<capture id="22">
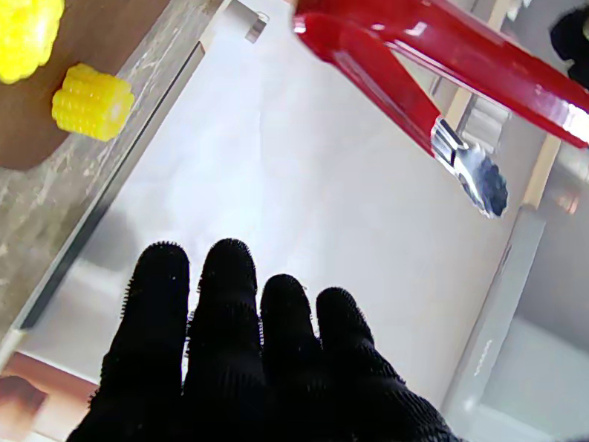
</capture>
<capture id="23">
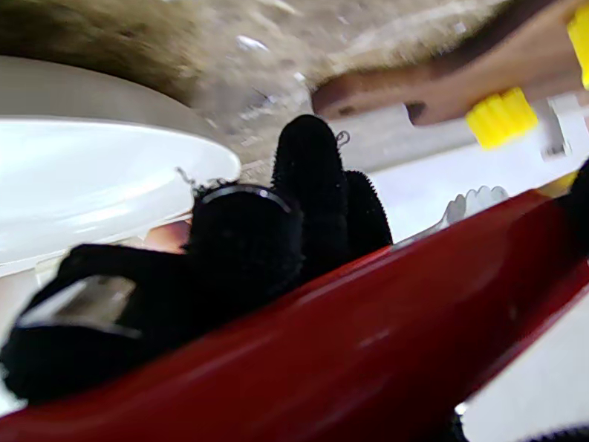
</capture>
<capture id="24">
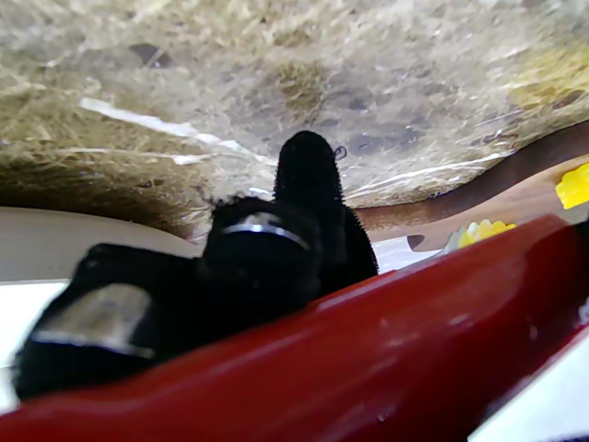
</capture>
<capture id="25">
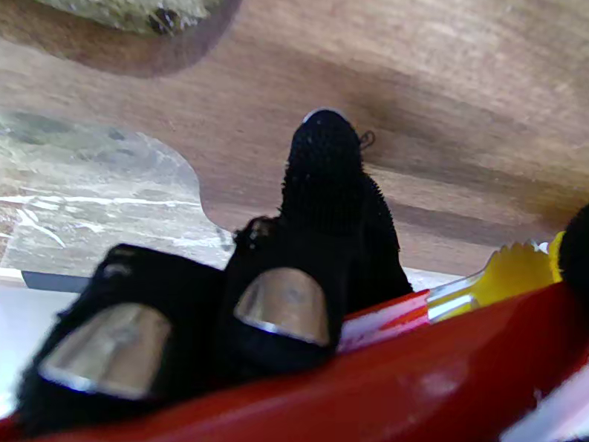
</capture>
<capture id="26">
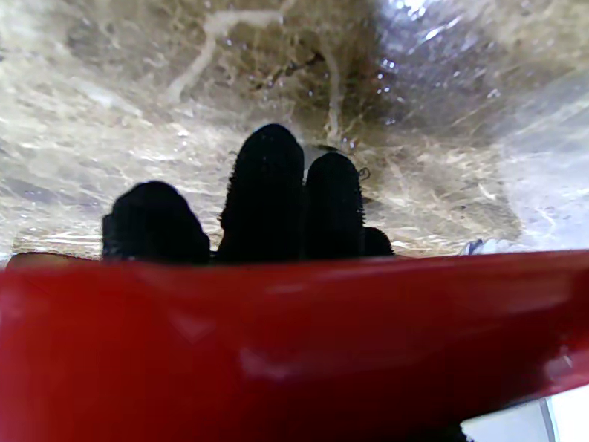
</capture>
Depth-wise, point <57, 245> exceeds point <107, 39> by 12.2 centimetres.
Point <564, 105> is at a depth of 9.8 centimetres.
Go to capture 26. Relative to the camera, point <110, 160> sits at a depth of 12.7 centimetres.
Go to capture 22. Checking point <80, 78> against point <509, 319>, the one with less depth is point <80, 78>.
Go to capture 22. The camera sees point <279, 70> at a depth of 69.8 centimetres.
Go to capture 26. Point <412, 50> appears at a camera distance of 8.3 centimetres.
